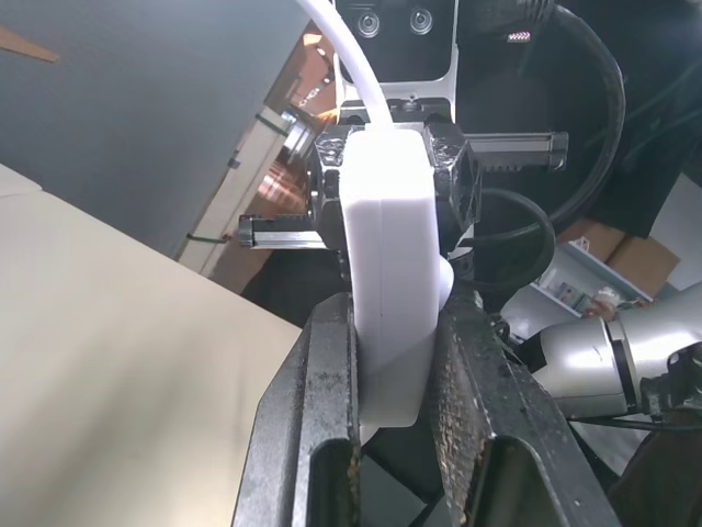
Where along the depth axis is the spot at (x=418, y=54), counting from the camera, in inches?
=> approximately 6.2 inches
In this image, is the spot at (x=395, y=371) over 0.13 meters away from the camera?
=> no
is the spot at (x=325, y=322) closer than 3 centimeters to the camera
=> no
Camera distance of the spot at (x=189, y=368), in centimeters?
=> approximately 41.9 centimeters
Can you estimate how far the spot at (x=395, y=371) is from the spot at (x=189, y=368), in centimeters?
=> approximately 38.6 centimeters
